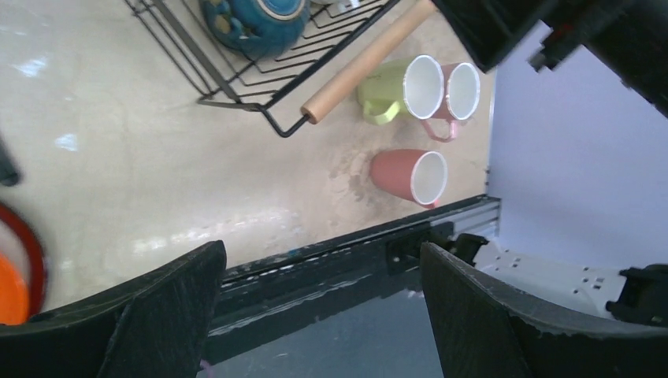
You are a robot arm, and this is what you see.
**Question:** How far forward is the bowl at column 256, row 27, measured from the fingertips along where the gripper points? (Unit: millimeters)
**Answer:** 268 millimeters

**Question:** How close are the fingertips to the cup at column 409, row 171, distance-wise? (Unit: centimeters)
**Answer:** 36.9 centimeters

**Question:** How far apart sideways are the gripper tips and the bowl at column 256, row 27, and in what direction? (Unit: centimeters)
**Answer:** Left by 7.5 centimeters

